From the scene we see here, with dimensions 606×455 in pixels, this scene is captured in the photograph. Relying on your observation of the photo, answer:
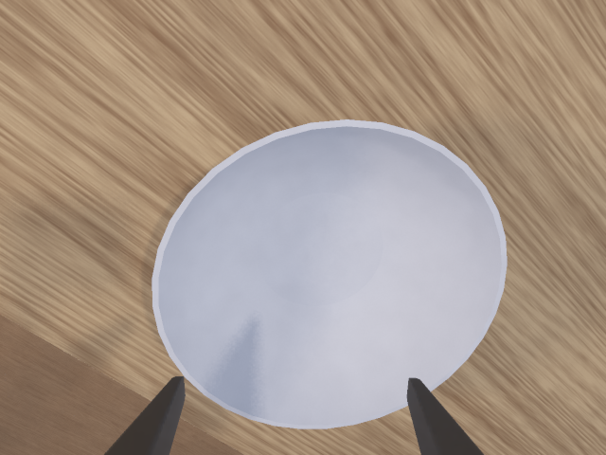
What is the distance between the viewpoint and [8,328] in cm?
133.6

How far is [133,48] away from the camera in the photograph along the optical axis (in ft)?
0.807

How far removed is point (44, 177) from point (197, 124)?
87 millimetres

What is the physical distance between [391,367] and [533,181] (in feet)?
0.469

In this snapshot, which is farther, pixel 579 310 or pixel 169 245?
pixel 579 310

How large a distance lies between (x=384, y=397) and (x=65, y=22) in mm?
265

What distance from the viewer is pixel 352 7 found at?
0.250 meters

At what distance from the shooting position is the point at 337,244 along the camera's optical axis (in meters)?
0.302

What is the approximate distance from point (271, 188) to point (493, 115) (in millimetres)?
133

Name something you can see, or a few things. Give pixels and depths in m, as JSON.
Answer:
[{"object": "bowl", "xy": [329, 274], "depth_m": 0.310}]

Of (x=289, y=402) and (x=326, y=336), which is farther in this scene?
(x=326, y=336)

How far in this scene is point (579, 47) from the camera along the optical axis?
274mm

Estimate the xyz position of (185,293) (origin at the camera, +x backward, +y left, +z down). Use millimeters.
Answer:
(-270, 64, 35)

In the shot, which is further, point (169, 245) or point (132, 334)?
point (132, 334)

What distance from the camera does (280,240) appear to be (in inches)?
11.66

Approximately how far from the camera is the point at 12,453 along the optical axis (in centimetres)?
151.9

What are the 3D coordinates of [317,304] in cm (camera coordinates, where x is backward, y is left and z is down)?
(-31.9, -0.9, 4.9)

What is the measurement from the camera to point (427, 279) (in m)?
0.304
